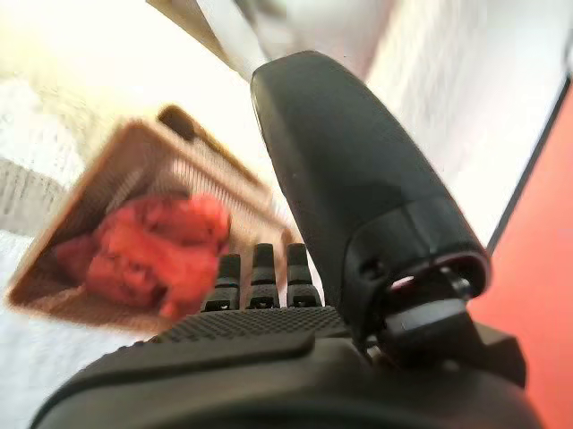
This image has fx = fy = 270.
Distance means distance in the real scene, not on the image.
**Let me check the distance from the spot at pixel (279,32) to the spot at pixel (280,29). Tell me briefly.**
Straight line: 0.005 m.

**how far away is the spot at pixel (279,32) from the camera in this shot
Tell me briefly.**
Roughly 0.396 m.

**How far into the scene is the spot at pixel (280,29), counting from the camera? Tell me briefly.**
0.392 m from the camera.

